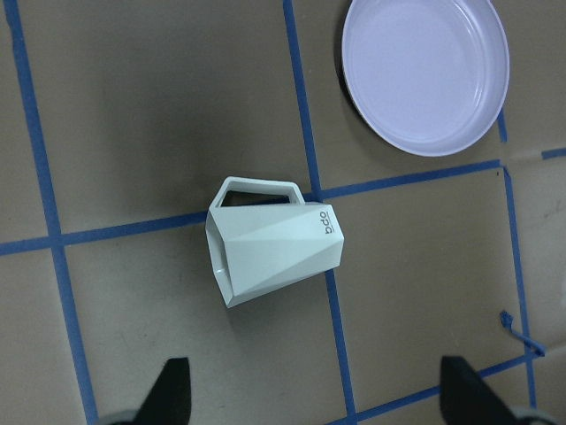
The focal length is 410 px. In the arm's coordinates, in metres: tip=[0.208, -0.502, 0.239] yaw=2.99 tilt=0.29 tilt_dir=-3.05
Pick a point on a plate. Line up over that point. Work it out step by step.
Plate: at (425, 62)
Where the gripper would land: (243, 280)
Gap right in the picture ≈ 0.214 m
Gap up in the picture ≈ 0.209 m
Picture right, in the arm's axes = (cos(yaw), sin(yaw)) = (cos(2.99), sin(2.99)) = (-0.989, 0.151)
Picture up, in the arm's axes = (-sin(yaw), cos(yaw)) = (-0.151, -0.989)
Move = gap right · picture right + gap up · picture up = 0.214 · (-0.989, 0.151) + 0.209 · (-0.151, -0.989) = (-0.243, -0.174) m
Target = tip + move = (0.208, -0.502) + (-0.243, -0.174) = (-0.035, -0.676) m
Length of the move = √((-0.243)² + (-0.174)²) = 0.299 m
Lined up before the move (within 0.02 m)? 0.299 ≥ 0.02, so no
